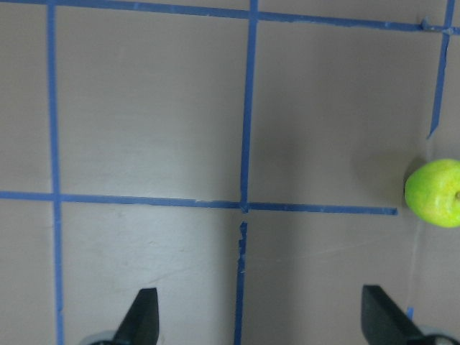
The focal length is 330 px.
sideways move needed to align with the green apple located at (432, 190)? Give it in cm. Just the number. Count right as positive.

+21.8

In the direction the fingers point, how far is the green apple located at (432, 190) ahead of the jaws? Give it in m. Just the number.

0.231

